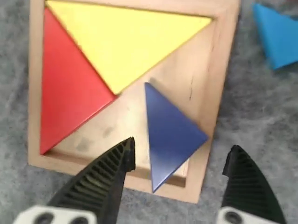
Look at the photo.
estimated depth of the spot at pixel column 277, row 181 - 0.128 m
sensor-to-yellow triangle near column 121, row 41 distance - 0.121 m
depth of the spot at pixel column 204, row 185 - 0.137 m
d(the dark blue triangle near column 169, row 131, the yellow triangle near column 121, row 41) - 0.059 m
